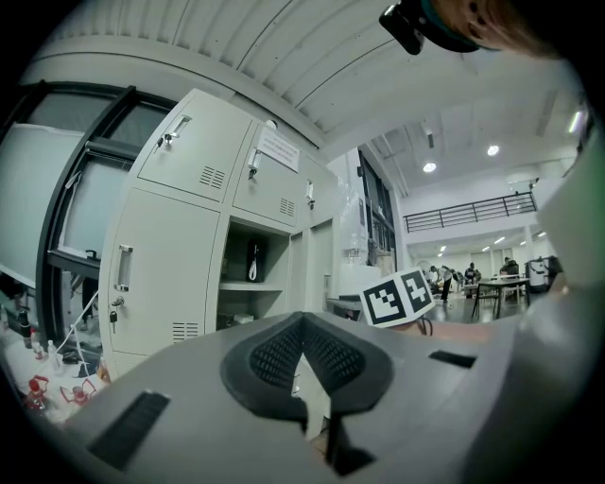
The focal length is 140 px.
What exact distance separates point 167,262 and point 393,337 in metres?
0.44

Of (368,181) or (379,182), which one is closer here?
(368,181)

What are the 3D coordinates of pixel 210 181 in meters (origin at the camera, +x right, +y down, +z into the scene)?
(-0.274, -0.182, 0.372)

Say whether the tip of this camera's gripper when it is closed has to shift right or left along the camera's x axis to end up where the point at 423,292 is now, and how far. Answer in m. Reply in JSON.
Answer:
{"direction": "right", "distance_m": 0.160}

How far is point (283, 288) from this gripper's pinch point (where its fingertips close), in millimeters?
471

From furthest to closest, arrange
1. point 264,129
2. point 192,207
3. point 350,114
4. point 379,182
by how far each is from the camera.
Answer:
point 379,182, point 350,114, point 264,129, point 192,207

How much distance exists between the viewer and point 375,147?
12.478 ft

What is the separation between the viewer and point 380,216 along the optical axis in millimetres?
3703

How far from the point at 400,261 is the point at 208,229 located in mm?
5844

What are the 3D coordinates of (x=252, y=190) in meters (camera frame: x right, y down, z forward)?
(-0.168, -0.181, 0.468)

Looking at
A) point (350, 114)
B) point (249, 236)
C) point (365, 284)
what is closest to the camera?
point (249, 236)

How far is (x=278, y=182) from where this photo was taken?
54.8cm

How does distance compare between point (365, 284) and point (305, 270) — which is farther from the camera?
point (365, 284)

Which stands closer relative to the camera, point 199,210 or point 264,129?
point 199,210

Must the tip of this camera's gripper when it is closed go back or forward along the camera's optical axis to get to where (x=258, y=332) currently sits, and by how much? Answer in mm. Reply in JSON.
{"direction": "back", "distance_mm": 36}

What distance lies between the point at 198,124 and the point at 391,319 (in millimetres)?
709

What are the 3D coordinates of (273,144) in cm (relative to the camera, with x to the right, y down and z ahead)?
(-12.1, -43.2, 55.2)

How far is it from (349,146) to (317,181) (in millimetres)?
1156

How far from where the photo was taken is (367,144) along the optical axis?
3479mm

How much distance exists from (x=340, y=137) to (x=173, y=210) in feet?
5.52

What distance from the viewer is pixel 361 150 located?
12.248 feet

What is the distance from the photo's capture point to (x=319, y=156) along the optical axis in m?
1.60

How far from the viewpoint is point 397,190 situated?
5379 millimetres

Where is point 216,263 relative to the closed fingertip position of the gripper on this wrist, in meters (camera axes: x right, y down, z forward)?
(-0.243, 0.005, 0.255)

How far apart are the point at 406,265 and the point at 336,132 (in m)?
5.30

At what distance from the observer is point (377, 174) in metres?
4.58

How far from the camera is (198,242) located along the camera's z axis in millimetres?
337
